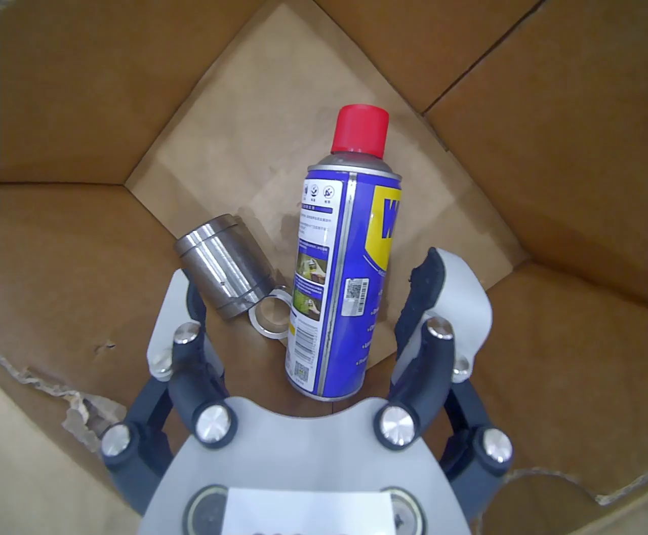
Query: How far is it from the blue spray can @ (345, 244) over to the surface at (424, 237)? A rough figure will do.
Result: I get 0.09 m.
Query: Compute the depth of the steel cylinder @ (225, 266) in camera coordinates. A rough figure will do.
Result: Somewhere near 0.18 m.
Query: Estimate, in the real 3D scene, the distance from the steel cylinder @ (225, 266) to the surface at (518, 30). A rough figure will do.
Result: Best guess: 0.20 m.
Query: Estimate the camera's range to the blue spray can @ (345, 244). A rough figure will do.
Result: Somewhere near 0.14 m.
Query: Is the distance from the camera to the surface at (431, 219) smaller than the distance from the camera to the surface at (66, 229)?
Result: No
Query: how far behind the surface at (55, 298), depth-wise, is the surface at (153, 261)? A rough figure will do.
Result: By about 0.07 m.
